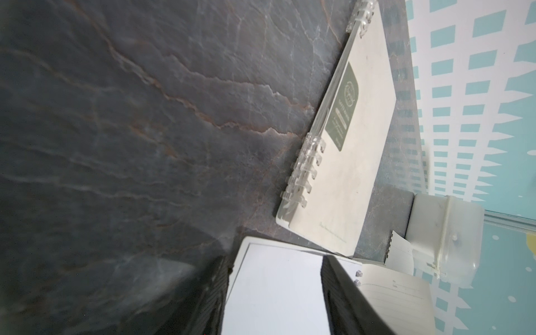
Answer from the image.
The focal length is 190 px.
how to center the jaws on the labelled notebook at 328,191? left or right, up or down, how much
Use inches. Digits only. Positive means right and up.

(+2, +0)

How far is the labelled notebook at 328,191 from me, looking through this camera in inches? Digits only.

6

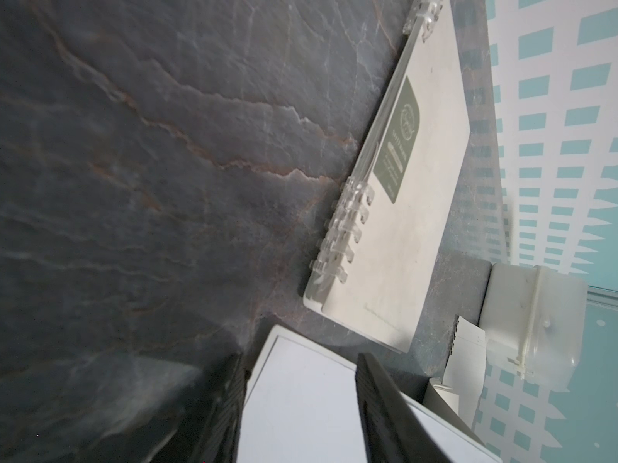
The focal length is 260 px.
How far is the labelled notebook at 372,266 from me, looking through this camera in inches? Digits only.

5

